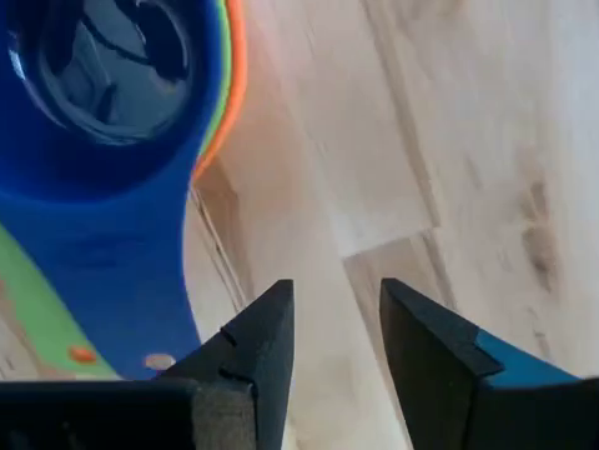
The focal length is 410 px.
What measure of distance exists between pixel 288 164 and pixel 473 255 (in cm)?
8.8

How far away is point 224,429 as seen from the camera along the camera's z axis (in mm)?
44

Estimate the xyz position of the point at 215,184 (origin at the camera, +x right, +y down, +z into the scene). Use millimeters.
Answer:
(-33, -16, 159)

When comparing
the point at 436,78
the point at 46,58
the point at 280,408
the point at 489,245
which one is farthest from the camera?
the point at 489,245

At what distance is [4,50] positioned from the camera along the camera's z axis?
109 millimetres

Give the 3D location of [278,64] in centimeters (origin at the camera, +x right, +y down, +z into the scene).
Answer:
(-0.7, -5.8, 14.7)

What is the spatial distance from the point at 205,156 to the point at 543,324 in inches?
6.53

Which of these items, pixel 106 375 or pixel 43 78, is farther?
pixel 106 375

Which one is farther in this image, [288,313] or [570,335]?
[570,335]

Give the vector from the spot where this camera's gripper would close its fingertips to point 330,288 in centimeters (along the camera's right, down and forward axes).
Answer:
(0.2, 0.8, 6.5)

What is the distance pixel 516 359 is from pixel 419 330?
0.059ft

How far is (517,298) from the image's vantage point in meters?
0.178

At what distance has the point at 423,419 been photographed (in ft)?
0.255

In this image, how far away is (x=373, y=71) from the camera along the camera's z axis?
149 millimetres

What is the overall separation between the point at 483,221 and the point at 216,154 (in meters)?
0.112

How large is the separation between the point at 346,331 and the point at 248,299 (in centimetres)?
4.6

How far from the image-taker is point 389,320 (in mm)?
95

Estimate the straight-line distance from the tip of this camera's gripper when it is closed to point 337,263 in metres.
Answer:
0.062

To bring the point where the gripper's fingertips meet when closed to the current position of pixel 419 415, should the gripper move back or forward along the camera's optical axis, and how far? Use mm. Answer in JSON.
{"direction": "back", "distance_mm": 30}

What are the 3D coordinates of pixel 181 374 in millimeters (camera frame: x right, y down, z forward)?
(-17, 22, 59)

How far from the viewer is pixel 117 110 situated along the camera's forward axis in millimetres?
122

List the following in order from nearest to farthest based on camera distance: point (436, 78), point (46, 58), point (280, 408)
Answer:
point (280, 408) < point (46, 58) < point (436, 78)

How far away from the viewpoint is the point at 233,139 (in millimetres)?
154

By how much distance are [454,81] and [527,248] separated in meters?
0.077

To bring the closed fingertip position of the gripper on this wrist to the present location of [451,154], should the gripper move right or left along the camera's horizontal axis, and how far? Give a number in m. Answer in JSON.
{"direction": "right", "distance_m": 0.048}

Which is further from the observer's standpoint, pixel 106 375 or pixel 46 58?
pixel 106 375

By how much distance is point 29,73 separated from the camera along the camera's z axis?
11.5cm
